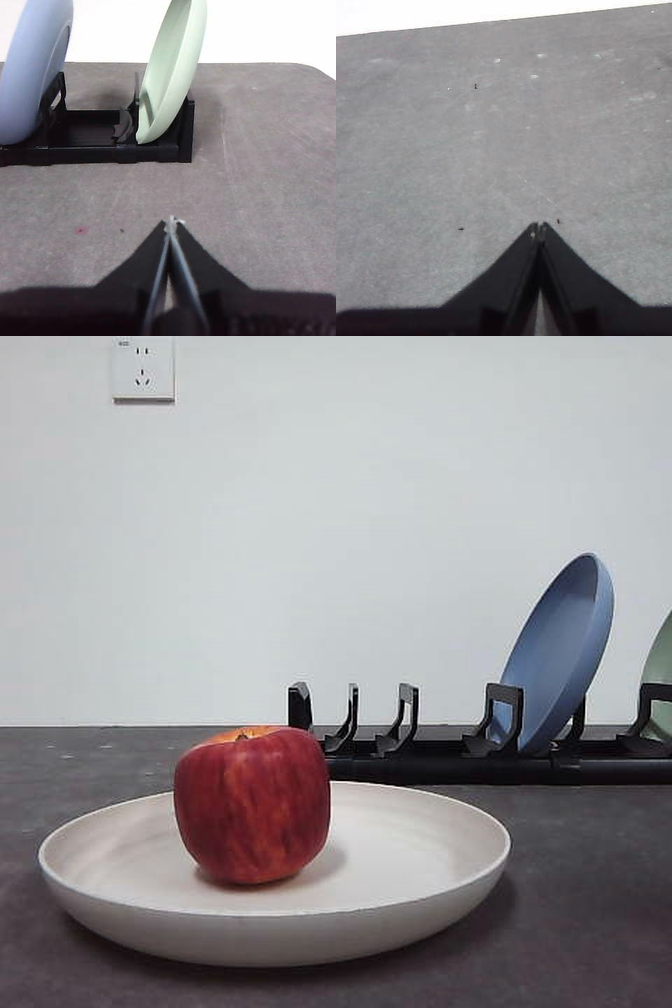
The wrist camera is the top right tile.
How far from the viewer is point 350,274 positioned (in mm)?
266

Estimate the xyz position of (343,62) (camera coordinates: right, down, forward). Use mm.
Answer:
(-245, -163, 599)

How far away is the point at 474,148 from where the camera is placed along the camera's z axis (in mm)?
369

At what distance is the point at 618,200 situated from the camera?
0.286 m

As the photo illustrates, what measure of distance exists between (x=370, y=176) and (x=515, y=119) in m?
0.154

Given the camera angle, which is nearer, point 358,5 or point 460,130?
point 460,130

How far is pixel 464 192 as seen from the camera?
31.6 centimetres

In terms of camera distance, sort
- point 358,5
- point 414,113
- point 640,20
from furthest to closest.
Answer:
point 358,5
point 640,20
point 414,113

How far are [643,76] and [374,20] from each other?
49.6 centimetres

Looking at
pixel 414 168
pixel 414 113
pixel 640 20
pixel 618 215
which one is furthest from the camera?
pixel 640 20

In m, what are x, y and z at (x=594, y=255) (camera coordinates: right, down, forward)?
(0.060, 0.059, 0.248)

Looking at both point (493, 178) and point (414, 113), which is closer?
point (493, 178)

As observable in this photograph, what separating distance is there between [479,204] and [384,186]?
0.294ft

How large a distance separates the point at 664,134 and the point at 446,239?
0.222m

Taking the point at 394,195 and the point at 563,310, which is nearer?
the point at 563,310

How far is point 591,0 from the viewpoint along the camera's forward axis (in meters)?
0.681

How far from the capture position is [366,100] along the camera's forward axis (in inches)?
18.88

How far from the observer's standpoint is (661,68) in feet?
1.514

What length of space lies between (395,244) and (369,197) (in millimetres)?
66

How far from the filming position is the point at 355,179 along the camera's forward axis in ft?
1.152

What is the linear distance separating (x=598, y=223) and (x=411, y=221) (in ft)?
0.469

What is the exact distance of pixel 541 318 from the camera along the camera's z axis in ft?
0.722

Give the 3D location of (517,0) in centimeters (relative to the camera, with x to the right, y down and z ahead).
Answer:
(2.5, -30.5, 67.9)
